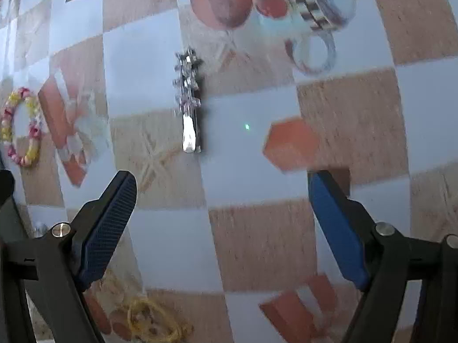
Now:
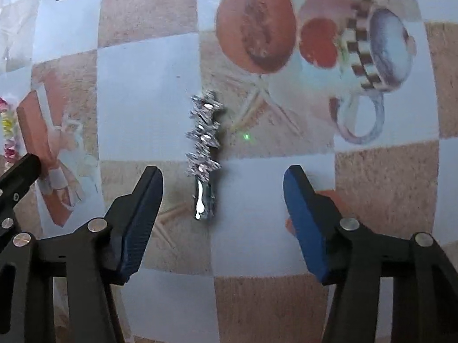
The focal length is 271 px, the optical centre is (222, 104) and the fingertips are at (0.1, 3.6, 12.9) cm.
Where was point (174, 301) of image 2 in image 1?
[176, 240]
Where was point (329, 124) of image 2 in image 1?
[287, 61]
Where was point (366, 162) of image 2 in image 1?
[326, 91]
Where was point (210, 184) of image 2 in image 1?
[195, 120]
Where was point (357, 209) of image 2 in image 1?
[325, 135]
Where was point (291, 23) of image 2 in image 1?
out of view
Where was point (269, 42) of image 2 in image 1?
[232, 6]
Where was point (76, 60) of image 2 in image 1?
[86, 44]
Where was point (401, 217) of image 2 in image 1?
[369, 140]
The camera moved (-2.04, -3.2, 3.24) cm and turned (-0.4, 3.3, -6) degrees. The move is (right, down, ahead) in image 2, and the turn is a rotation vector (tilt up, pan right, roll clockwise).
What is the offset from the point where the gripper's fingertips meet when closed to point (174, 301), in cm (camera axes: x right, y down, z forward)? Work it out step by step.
Same point in image 1: (176, 240)
Lens distortion: too large to triangulate
Estimated depth: about 13.0 cm
Right of the camera: about -2.9 cm
Down from the camera: about 11.9 cm
Offset = (right, down, depth) - fingertips = (-2.9, 11.9, 13.0) - (0.1, 3.6, 12.9) = (-3.0, 8.3, 0.1) cm
Would the fingertips close on that exact spot? no
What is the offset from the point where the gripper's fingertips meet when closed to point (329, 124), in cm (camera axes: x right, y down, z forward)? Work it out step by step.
Same point in image 1: (287, 61)
Lens distortion: small
With the camera's turn undone = (287, 61) rotated by (0.4, -3.3, 6) degrees = (275, 66)
Parallax in y = 66 - 124 = -58 px
Pixels from centre = 66 - 104 = -38 px
Depth = (focal length * move down - pixels from centre * move ahead) / parallax = (271 * (-3.2) - (-38) * 3.24) / (-58) = (-867.2 - (-123.12)) / (-58) = -744.08 / (-58) = 12.8 cm
Right of the camera: about 5.4 cm
Down from the camera: about 1.0 cm
Offset = (right, down, depth) - fingertips = (5.4, 1.0, 12.8) - (0.1, 3.6, 12.9) = (5.3, -2.6, -0.1) cm
Would the fingertips close on that exact spot? no
